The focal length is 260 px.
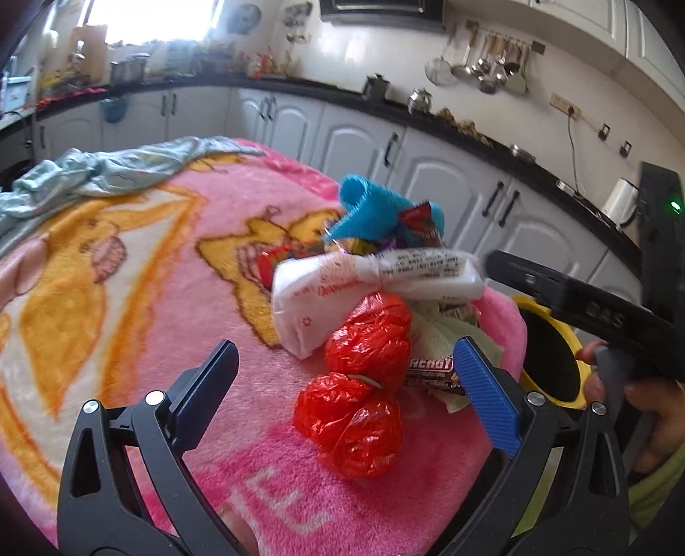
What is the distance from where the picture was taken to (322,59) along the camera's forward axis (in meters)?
1.422

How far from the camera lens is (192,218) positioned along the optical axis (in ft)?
0.969

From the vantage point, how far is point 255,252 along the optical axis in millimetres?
278

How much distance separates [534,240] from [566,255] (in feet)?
0.407

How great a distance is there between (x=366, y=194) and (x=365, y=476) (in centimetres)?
19.0

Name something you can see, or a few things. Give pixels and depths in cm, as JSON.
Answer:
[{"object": "brown snack bar", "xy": [433, 372], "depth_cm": 16.6}, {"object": "knotted red plastic bag", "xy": [360, 385], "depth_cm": 13.7}, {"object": "pink blanket", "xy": [129, 265], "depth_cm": 20.7}, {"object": "white twisted bag", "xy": [364, 282], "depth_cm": 18.7}]

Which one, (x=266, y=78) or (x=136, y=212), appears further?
(x=266, y=78)

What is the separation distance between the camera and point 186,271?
0.228 meters

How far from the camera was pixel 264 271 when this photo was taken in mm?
234

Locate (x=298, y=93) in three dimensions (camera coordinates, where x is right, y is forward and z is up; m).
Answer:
(-0.204, 1.008, 0.825)

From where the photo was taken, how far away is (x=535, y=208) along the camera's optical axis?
2.043 feet

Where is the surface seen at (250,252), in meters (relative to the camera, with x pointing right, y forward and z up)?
(-0.100, 0.277, 0.021)

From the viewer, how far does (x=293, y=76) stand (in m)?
1.623

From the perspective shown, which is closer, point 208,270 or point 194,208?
point 208,270

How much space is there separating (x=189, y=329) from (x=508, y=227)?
85.2 centimetres

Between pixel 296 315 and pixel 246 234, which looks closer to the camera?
pixel 296 315

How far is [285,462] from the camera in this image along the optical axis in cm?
12.9

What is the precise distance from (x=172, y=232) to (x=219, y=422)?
22.9cm
